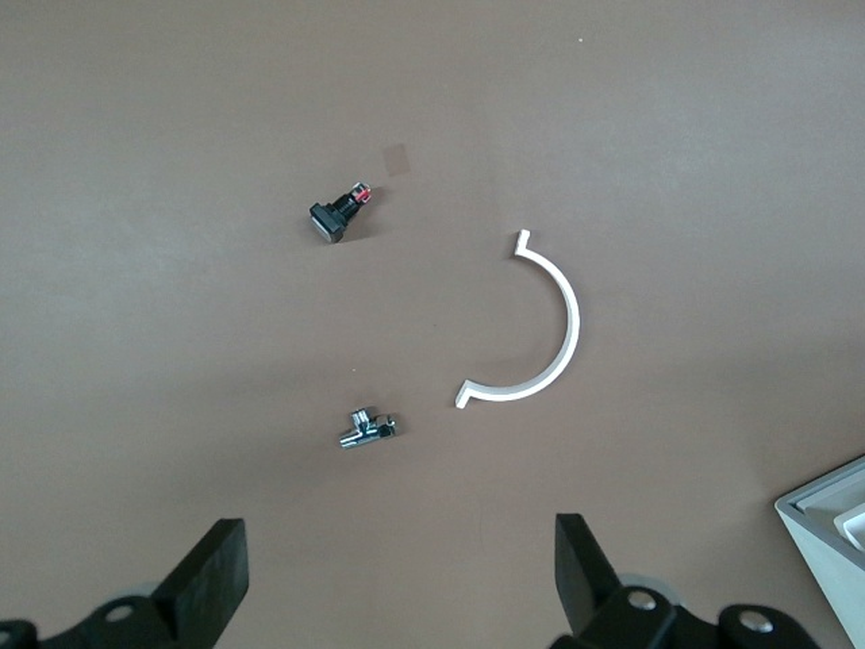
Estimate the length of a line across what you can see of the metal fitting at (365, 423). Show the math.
Physical span ~ 3.6 cm
Endpoints: (361, 409), (370, 441)
Span in the image = sqrt((370 - 361)**2 + (441 - 409)**2) = 33 px
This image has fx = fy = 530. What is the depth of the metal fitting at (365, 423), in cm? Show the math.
Depth = focal length * physical span / span in the image = 530 * 3.6 / 33 = 57.8 cm
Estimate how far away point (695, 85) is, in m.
0.51
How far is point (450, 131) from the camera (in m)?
0.53
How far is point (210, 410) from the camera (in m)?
0.57
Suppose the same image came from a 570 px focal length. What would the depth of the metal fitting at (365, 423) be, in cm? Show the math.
Depth = focal length * physical span / span in the image = 570 * 3.6 / 33 = 62.2 cm
